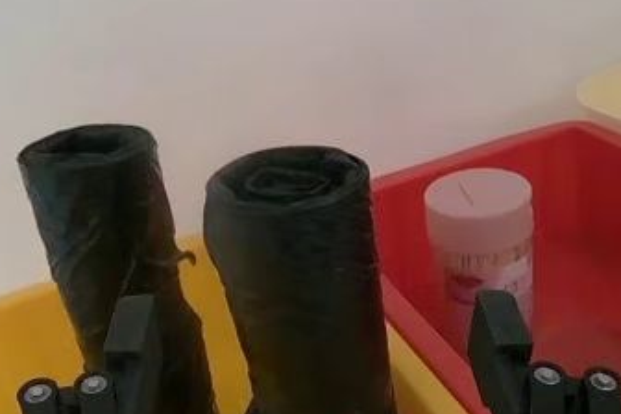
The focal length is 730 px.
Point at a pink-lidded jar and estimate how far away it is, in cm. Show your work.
Location: (477, 207)
Edge pixels: (437, 260), (533, 253)
Size in pixels = √((533 - 437)² + (260 - 253)²) = 96 px
Actual size ≈ 4.7 cm
Distance = focal length · actual size / size in pixels = 730 · 4.7 / 96 = 35.7 cm
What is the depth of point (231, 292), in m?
0.208
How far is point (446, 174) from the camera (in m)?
0.381
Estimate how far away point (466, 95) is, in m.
0.522
